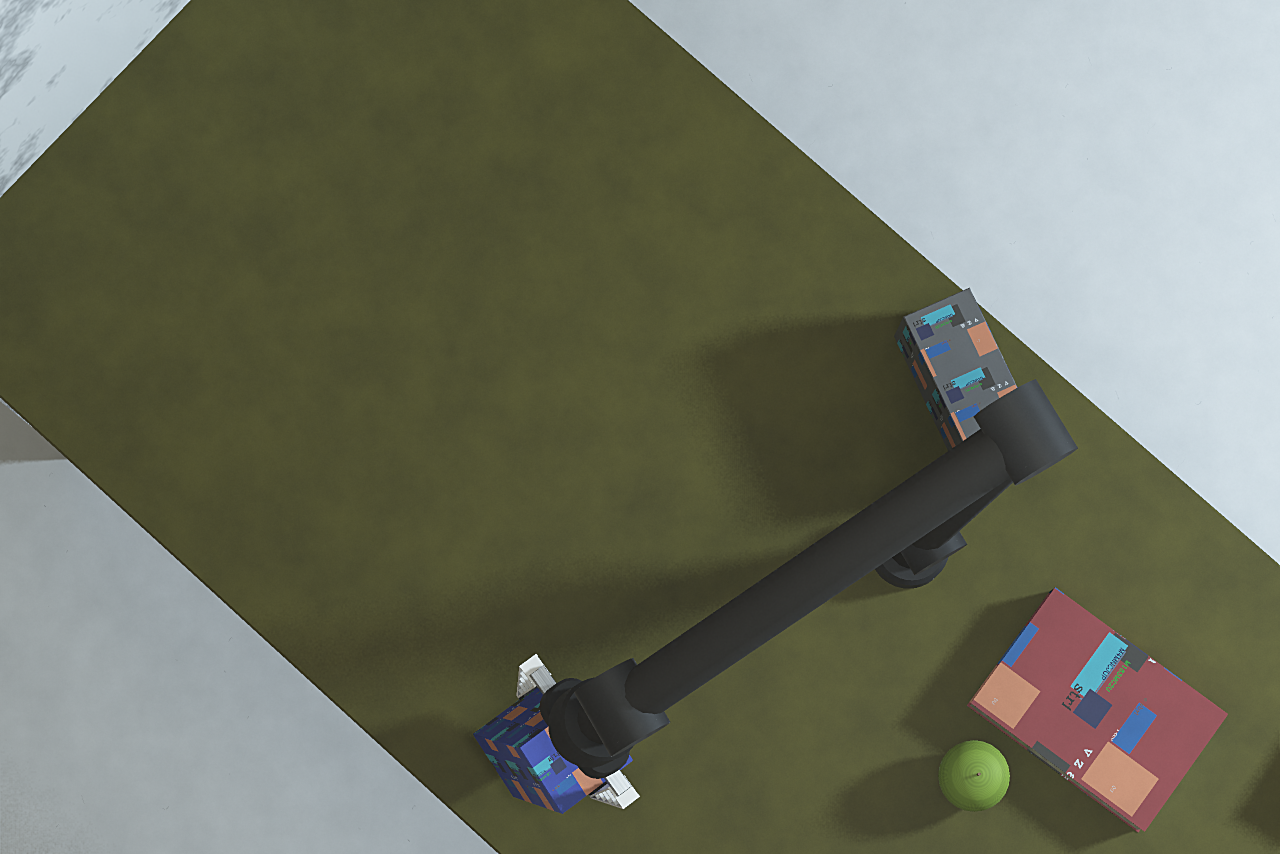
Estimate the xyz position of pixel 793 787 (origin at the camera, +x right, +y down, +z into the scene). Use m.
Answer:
(0.136, 0.319, 2.515)

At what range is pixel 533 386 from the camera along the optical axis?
257.3 cm

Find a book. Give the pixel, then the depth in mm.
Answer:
(1097, 710), 2497 mm

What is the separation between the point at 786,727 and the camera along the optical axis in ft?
8.280

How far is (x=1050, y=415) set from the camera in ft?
6.545

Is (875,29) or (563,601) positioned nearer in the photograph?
(563,601)

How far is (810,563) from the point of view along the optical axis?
6.800 feet

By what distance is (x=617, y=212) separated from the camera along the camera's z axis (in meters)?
2.601

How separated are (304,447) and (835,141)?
3.778ft

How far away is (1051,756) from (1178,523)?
246mm

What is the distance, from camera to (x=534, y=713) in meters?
2.415

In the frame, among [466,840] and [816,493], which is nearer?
[816,493]

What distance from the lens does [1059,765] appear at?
2.488 m

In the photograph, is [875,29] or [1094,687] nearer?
[1094,687]

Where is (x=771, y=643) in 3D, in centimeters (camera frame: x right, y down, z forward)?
(11.7, 19.3, 253.6)

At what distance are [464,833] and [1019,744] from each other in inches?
40.27

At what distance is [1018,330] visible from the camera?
3469 millimetres

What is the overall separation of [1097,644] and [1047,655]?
45 mm
